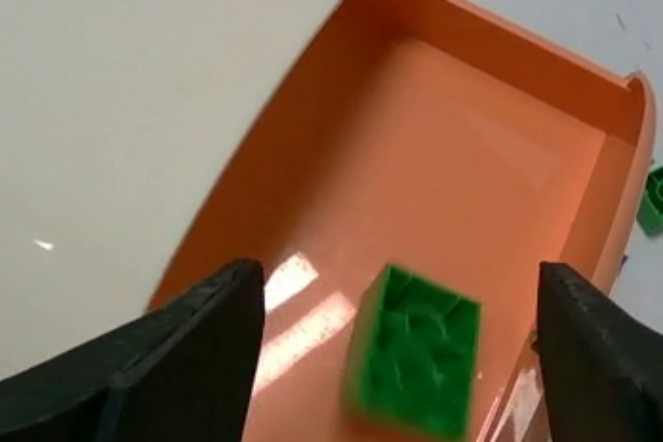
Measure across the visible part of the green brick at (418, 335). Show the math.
True size ≈ 4.0 cm
Endpoints: (400, 426), (430, 283)
Apparent size = √((430 − 400)² + (426 − 283)²) = 146 px
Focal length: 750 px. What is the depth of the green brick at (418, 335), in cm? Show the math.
Distance = focal length × true size ÷ apparent size = 750 × 4.0 ÷ 146 = 20.5 cm
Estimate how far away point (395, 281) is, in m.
0.212
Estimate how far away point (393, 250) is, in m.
0.246
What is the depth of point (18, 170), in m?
0.167
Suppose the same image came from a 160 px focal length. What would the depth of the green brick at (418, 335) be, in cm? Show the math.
Distance = focal length × true size ÷ apparent size = 160 × 4.0 ÷ 146 = 4.4 cm
